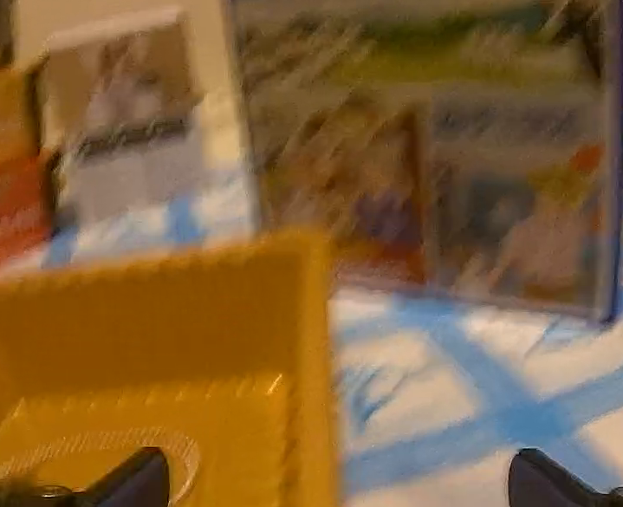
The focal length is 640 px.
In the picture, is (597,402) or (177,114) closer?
(597,402)

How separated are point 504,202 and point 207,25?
0.933m

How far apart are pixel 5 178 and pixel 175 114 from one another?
0.167m

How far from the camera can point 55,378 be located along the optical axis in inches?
12.53

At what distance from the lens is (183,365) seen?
313mm

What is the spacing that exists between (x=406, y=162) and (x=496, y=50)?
3.14 inches

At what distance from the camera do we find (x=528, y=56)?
0.957ft

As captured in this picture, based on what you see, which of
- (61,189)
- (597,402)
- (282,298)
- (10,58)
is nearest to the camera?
(597,402)

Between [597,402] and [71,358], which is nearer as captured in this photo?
[597,402]

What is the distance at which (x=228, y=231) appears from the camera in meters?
0.529

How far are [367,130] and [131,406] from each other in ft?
0.630

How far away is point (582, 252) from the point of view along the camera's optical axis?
1.028ft

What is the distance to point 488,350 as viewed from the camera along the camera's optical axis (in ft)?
1.039

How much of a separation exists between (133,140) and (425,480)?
0.443 m

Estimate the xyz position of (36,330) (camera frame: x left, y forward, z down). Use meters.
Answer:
(0.142, 0.313, 0.038)

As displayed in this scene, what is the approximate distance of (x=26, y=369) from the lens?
31.8cm

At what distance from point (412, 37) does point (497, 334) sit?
0.161 metres

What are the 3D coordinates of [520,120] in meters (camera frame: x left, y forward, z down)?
(-0.103, 0.306, -0.067)

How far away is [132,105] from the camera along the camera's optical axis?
1.863 ft

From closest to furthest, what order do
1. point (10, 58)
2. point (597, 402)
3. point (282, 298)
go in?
point (597, 402) < point (282, 298) < point (10, 58)

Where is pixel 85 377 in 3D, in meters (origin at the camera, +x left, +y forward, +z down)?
(0.117, 0.317, 0.062)

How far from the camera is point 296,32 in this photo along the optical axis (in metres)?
0.348

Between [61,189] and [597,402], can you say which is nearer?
[597,402]
